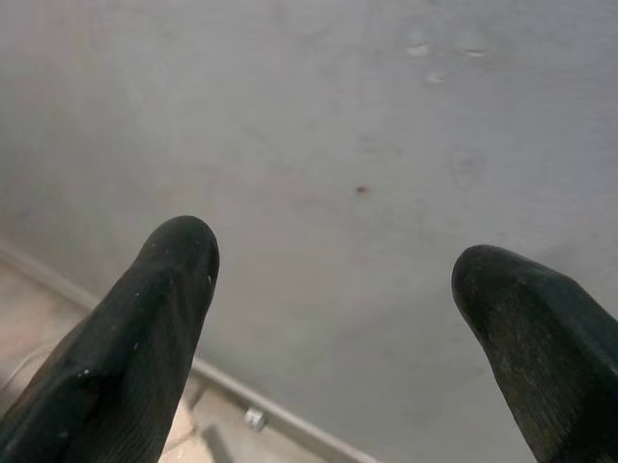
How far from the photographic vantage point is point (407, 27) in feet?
0.942

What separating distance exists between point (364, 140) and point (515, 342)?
298mm

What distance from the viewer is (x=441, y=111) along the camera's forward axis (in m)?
0.308

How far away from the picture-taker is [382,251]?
0.415 m

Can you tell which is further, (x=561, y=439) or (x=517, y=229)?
(x=517, y=229)

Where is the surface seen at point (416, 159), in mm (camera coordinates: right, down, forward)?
(90, -62, 341)

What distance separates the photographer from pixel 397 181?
1.188 ft

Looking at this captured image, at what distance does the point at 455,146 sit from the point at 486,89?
50 mm

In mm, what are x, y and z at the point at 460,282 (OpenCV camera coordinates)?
(38, 13, 101)

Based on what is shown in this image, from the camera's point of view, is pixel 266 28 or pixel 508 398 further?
pixel 266 28

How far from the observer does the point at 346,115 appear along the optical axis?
350 millimetres

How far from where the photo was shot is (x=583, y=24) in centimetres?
24.1

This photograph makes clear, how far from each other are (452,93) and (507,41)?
4.8 centimetres

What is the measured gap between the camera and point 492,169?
31.4 cm

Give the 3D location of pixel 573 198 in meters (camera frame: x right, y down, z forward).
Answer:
(0.199, -0.025, 0.297)

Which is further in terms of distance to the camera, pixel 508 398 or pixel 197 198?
pixel 197 198

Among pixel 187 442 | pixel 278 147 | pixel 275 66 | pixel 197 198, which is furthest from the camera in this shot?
pixel 187 442

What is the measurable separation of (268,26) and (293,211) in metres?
0.191

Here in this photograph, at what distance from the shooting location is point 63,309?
996 mm

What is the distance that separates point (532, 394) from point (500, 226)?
11.55 inches

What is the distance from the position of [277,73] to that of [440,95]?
0.150 meters

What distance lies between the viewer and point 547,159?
29.1 centimetres

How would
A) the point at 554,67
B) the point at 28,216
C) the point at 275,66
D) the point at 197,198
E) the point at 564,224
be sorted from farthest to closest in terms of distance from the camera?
the point at 28,216 > the point at 197,198 > the point at 275,66 > the point at 564,224 > the point at 554,67
